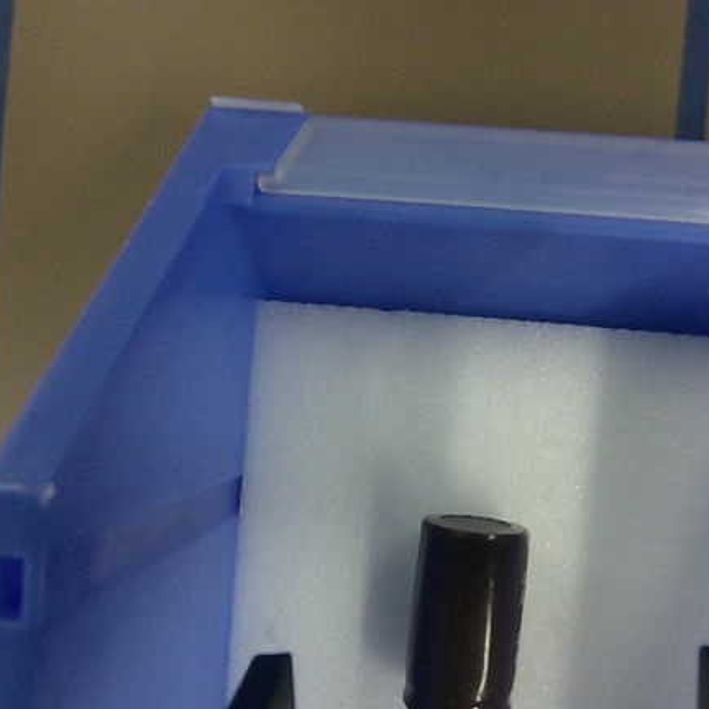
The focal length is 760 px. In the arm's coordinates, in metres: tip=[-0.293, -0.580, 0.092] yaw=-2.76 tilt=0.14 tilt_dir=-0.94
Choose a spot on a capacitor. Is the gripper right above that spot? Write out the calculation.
Capacitor: at (470, 619)
Where the gripper would land: (488, 633)
Gap right in the picture: about -0.005 m
Gap up in the picture: about 0.003 m
Picture right, in the arm's axes = (cos(yaw), sin(yaw)) = (cos(-2.76), sin(-2.76)) = (-0.928, -0.372)
Picture up, in the arm's axes = (-sin(yaw), cos(yaw)) = (0.372, -0.928)
Move = gap right * picture right + gap up * picture up = -0.005 * (-0.928, -0.372) + 0.003 * (0.372, -0.928) = (0.006, -0.001) m
New position = tip + move = (-0.293, -0.580) + (0.006, -0.001) = (-0.287, -0.581) m
Length of the move = sqrt(0.006^2 + (-0.001)^2) = 0.006 m
Lined up (within 0.02 m)? 0.006 < 0.02, so yes
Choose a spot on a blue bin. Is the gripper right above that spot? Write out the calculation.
Blue bin: at (105, 494)
Where the gripper would land: (488, 633)
Gap right in the picture: about -0.076 m
Gap up in the picture: about 0.039 m
Picture right, in the arm's axes = (cos(yaw), sin(yaw)) = (cos(-2.76), sin(-2.76)) = (-0.928, -0.372)
Picture up, in the arm's axes = (-sin(yaw), cos(yaw)) = (0.372, -0.928)
Move = gap right * picture right + gap up * picture up = -0.076 * (-0.928, -0.372) + 0.039 * (0.372, -0.928) = (0.085, -0.008) m
New position = tip + move = (-0.293, -0.580) + (0.085, -0.008) = (-0.208, -0.588) m
Length of the move = sqrt(0.085^2 + (-0.008)^2) = 0.085 m
Lined up (within 0.02 m)? 0.085 >= 0.02, so no
